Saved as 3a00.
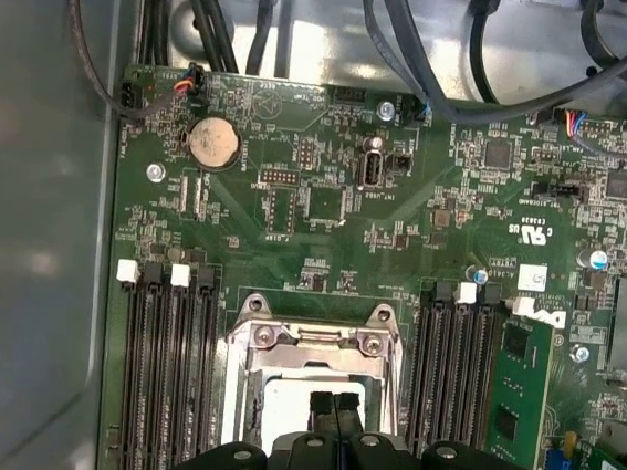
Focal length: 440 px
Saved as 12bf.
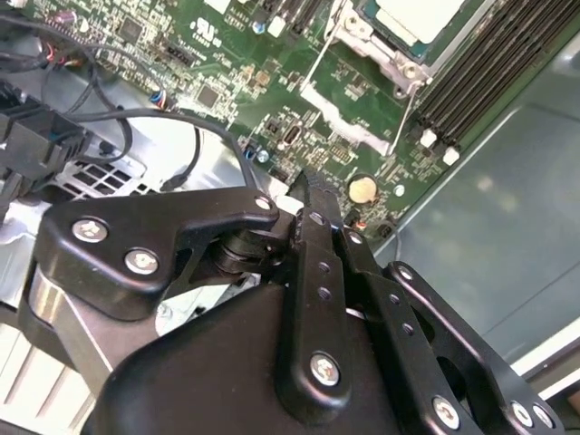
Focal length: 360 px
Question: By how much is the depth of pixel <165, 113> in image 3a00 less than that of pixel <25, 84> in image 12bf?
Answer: 40 millimetres

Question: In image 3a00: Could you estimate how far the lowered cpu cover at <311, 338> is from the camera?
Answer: 185 millimetres

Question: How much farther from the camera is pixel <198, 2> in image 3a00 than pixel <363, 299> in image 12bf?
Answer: 93 millimetres

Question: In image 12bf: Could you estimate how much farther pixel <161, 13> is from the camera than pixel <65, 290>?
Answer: 146 millimetres

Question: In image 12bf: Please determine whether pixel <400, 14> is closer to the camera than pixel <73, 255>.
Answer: no

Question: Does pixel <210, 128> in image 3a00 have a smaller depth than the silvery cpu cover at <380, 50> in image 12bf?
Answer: yes

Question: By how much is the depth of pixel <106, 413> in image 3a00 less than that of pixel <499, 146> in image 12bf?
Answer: 37 millimetres

